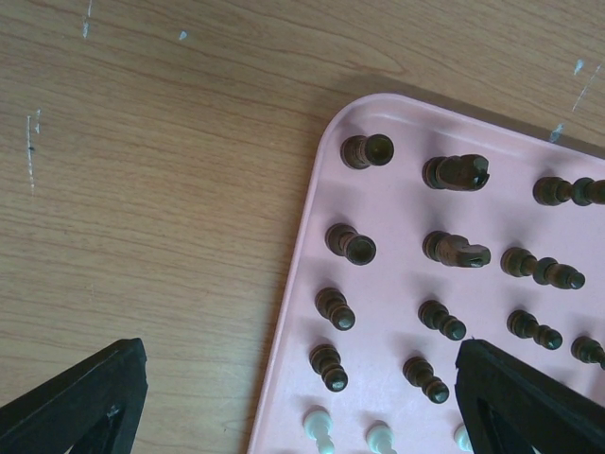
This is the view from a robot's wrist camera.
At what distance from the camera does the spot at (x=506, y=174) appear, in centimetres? Approx. 20 cm
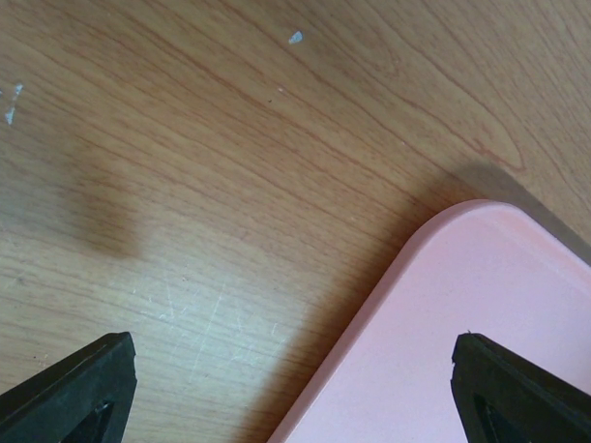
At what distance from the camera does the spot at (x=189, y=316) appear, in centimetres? Approx. 13 cm
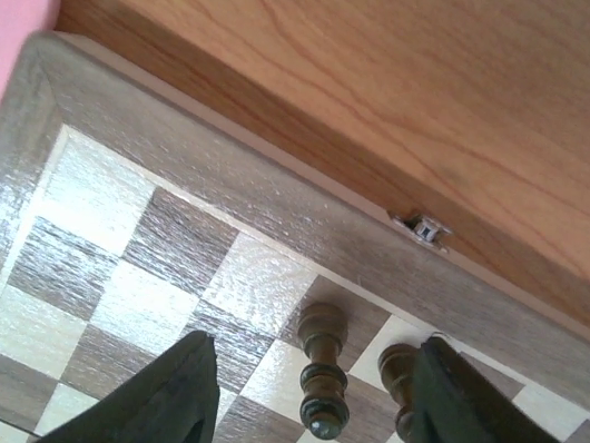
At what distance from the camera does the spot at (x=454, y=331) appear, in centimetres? Approx. 16 cm
